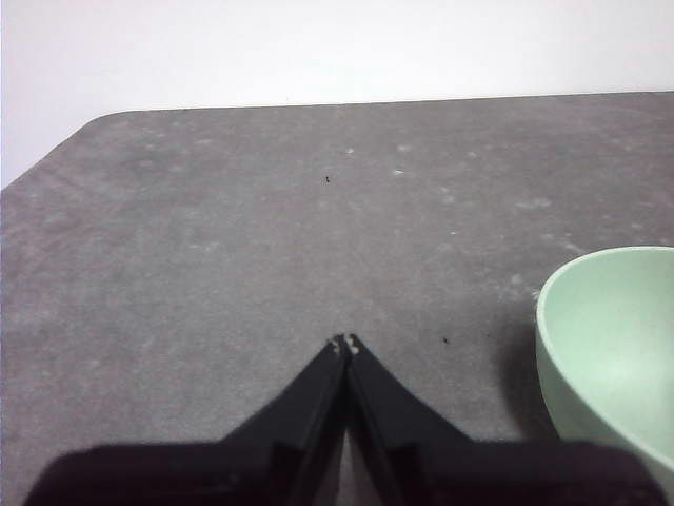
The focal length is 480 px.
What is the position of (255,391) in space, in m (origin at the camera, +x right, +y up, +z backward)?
(-0.051, -0.079, -0.274)

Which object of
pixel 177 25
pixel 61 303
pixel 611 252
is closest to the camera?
pixel 611 252

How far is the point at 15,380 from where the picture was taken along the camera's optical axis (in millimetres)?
287

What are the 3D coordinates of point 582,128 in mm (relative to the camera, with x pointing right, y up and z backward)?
(314, 166, -636)

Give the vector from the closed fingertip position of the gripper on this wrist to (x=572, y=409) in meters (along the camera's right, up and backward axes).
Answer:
(0.086, -0.032, -0.050)

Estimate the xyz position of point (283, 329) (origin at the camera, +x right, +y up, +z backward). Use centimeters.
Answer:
(-4.1, -5.0, -31.9)

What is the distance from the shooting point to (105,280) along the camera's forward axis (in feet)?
1.211

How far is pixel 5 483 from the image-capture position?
0.757ft

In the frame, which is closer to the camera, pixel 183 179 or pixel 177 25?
pixel 183 179

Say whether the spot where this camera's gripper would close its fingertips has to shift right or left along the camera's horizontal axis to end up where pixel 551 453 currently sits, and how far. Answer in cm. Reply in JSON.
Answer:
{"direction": "right", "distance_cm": 2.4}

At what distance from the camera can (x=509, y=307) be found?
0.332 meters

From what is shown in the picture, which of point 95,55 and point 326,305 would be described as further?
point 95,55

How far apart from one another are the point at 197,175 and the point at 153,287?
0.210 metres

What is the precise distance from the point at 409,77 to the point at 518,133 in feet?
0.686

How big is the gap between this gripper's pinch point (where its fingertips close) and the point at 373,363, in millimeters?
23

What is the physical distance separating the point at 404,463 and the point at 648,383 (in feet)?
0.868

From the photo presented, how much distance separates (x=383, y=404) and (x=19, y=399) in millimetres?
272

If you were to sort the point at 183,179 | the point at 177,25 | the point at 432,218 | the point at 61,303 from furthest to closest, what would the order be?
1. the point at 177,25
2. the point at 183,179
3. the point at 432,218
4. the point at 61,303

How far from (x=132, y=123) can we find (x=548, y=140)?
58.1cm

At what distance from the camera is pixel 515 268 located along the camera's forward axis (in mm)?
372

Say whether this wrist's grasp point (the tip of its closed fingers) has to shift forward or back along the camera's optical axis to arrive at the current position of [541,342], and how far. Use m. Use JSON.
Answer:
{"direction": "forward", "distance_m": 0.066}

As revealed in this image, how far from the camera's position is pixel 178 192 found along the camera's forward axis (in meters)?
0.499

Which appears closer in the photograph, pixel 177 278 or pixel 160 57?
pixel 177 278

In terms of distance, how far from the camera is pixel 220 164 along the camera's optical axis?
1.846 ft

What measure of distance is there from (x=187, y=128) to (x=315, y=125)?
7.16 inches

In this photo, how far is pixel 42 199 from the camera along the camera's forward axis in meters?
0.493

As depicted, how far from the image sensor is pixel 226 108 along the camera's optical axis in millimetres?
755
